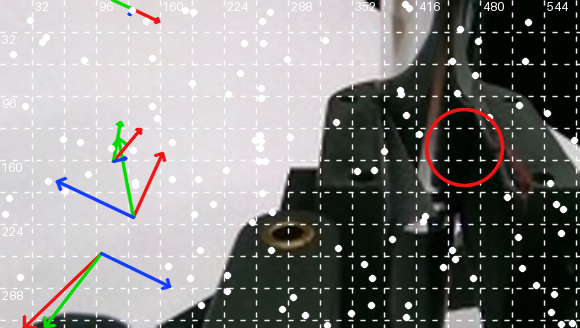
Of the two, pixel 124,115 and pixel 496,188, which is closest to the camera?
pixel 496,188
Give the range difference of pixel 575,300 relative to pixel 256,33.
-0.365 metres
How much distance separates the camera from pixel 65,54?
0.329 metres
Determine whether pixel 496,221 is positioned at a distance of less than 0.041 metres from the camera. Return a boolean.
false
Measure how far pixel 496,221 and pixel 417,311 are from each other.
0.021 metres
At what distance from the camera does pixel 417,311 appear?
0.095 metres
